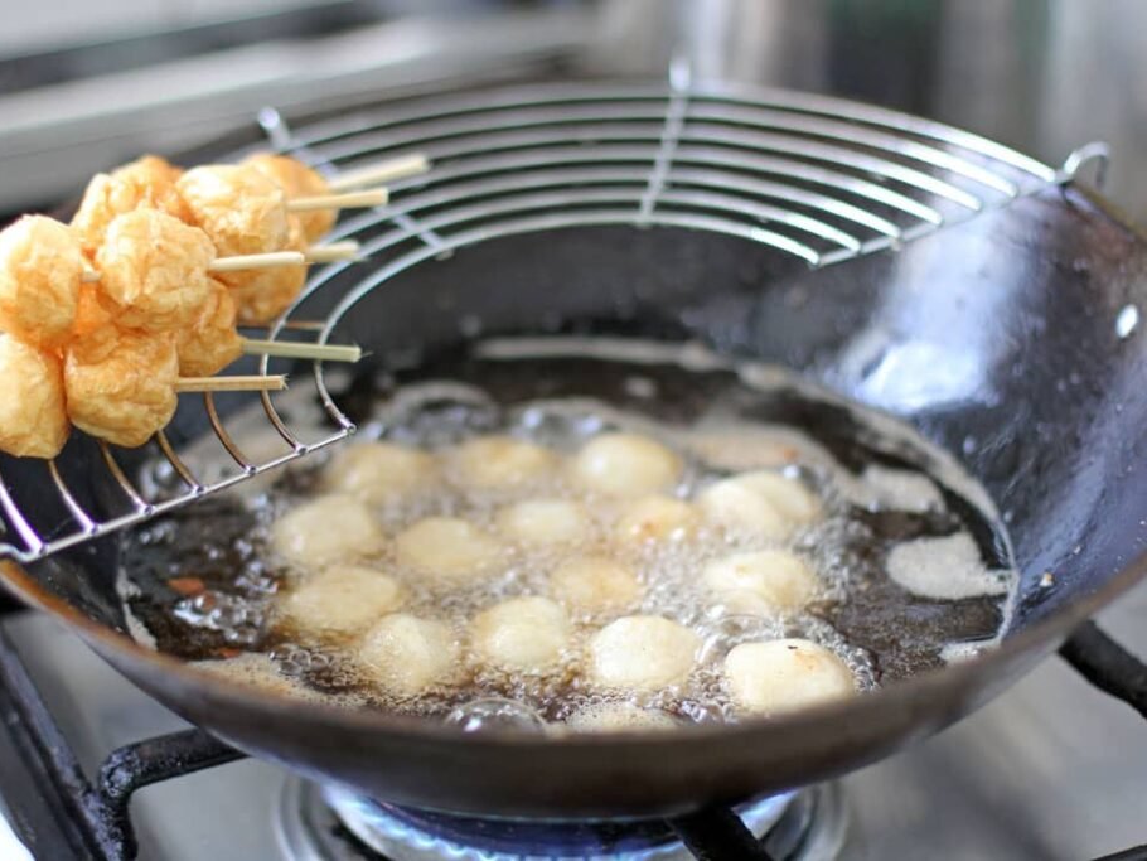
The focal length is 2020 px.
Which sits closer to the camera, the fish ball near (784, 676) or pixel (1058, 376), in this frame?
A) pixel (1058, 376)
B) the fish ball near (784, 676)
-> B
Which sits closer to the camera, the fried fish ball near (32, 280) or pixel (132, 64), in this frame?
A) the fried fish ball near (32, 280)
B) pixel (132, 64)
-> A
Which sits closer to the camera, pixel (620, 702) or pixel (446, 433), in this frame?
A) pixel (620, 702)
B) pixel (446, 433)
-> A
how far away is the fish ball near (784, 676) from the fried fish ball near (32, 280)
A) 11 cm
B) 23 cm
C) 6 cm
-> B
